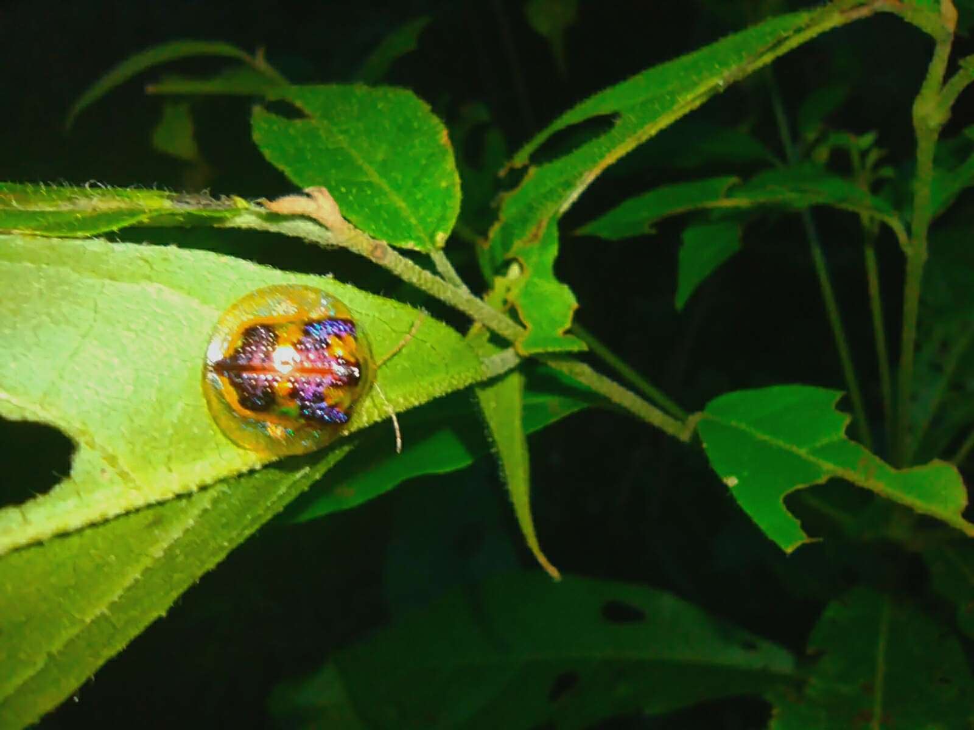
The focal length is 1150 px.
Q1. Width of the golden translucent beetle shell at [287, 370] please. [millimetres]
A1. 11

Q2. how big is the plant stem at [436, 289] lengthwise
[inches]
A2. 1.3

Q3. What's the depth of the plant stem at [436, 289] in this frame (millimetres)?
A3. 78

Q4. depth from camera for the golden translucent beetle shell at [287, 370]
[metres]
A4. 0.087

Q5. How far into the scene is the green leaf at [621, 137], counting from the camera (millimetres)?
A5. 80

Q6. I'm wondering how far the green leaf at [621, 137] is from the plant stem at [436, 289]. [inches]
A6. 0.7

